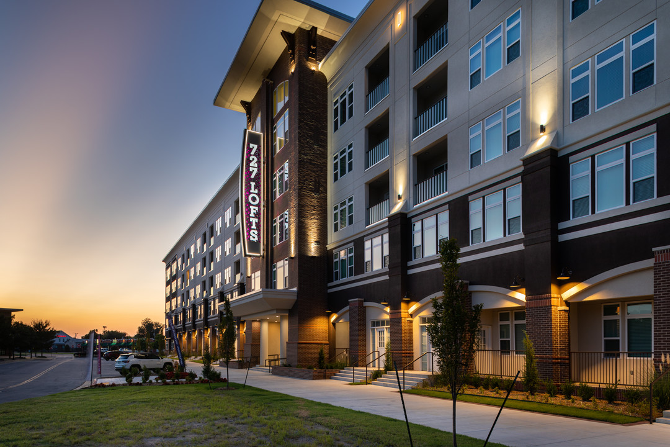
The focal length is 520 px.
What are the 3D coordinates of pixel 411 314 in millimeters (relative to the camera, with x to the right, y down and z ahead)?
(3718, 4411, 25125)

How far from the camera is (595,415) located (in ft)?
42.6

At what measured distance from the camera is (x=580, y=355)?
55.5 feet

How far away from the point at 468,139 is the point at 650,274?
9.73m

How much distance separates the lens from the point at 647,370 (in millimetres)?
14820

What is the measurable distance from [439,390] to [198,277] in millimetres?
58228

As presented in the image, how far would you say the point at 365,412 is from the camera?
14.5 meters

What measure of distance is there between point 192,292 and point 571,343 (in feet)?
216

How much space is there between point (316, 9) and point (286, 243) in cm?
1586

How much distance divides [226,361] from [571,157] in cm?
1677

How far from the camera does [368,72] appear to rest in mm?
31547

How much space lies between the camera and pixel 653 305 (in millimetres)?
14742

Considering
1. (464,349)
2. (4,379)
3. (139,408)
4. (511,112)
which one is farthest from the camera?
(4,379)

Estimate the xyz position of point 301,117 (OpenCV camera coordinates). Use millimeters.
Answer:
(-2261, -7116, 34625)

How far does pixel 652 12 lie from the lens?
49.4 feet

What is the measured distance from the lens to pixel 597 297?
52.3ft

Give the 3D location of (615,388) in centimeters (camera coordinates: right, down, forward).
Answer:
(780, 459, 1441)

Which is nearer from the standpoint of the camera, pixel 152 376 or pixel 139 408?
pixel 139 408

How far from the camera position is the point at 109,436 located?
11383 mm

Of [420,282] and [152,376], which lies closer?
[420,282]

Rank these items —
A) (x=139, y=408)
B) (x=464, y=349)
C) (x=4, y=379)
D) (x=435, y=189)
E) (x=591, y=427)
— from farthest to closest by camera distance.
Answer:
(x=4, y=379) > (x=435, y=189) > (x=139, y=408) > (x=591, y=427) > (x=464, y=349)

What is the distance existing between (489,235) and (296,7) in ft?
72.3

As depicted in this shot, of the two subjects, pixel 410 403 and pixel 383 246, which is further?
pixel 383 246
